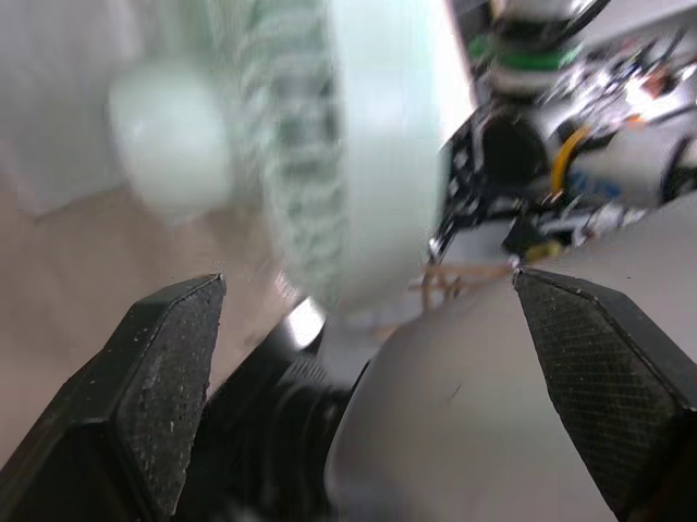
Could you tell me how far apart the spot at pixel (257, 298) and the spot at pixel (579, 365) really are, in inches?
roughly 5.8 in
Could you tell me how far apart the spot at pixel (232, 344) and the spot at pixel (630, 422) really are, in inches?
roughly 5.9 in
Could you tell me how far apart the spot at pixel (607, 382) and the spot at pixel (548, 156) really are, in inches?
roughly 11.5 in
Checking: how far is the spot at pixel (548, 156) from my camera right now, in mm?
Roughly 321 mm from the viewpoint.
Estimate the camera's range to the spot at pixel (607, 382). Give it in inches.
Close to 2.7 in.
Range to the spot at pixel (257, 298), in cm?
The depth is 19.7 cm.
